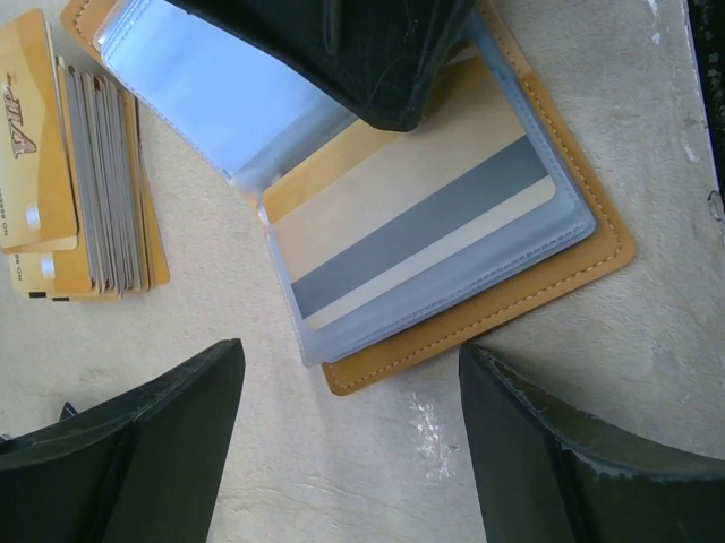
In this image, the depth of the table seen at (670, 368) is roughly 12.6 cm.
Seen from the camera, the surface at (556, 487) lies at a depth of 7.0 cm.
The orange leather-like bifold card holder seen at (579, 266) has a depth from the camera of 13.0 cm.
The camera sees the surface at (495, 446) at a depth of 10.3 cm.
The camera is separated from the surface at (223, 515) by 21.0 cm.
Of the pair the surface at (6, 203) and the surface at (673, 350), the one farther out is the surface at (6, 203).
